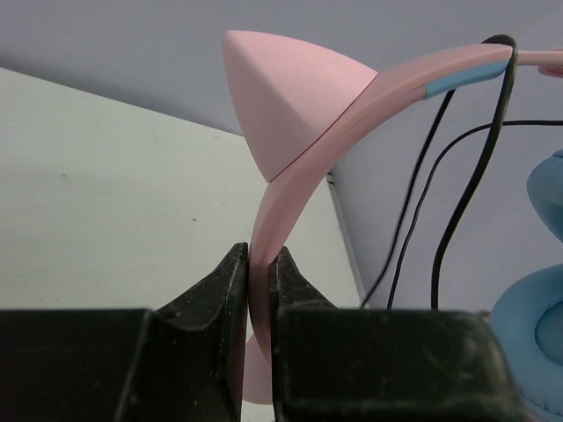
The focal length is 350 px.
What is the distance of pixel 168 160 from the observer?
0.63 meters

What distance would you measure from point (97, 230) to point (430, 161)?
2.179ft

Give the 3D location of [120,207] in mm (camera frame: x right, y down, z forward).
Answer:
(-241, -10, 536)

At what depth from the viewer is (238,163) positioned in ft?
2.43

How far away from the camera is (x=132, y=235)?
1.737 ft

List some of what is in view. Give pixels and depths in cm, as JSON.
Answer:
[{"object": "pointed cat ear", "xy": [286, 98], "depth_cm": 10.0}, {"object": "narrow pink headband", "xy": [303, 149], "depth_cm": 10.4}]

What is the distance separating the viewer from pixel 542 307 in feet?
0.52

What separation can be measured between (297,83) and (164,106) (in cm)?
62.0

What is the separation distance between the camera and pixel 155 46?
0.53 m

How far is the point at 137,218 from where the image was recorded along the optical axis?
0.55 m

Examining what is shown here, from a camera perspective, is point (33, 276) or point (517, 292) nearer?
point (517, 292)

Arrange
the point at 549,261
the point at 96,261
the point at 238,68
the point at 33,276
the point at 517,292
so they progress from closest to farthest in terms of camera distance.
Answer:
the point at 238,68 → the point at 517,292 → the point at 33,276 → the point at 96,261 → the point at 549,261

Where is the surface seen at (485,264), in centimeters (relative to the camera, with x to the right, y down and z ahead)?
(40.2, 9.5, 65.4)

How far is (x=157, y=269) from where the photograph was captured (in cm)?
53.1

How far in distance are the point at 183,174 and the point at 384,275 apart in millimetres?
509

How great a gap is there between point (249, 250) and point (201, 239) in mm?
487

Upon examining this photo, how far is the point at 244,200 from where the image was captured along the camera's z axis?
27.74 inches

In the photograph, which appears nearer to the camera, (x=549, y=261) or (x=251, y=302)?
(x=251, y=302)
